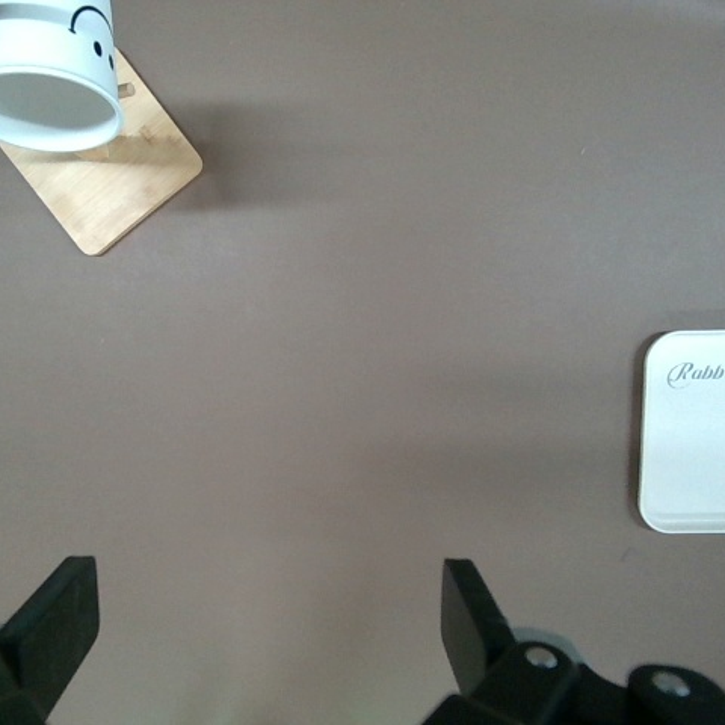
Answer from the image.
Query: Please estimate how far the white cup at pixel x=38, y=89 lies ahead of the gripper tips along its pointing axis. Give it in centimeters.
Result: 21.5
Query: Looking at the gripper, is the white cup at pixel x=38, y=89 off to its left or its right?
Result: left
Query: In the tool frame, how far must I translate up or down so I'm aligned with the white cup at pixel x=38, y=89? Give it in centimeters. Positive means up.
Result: 21.7
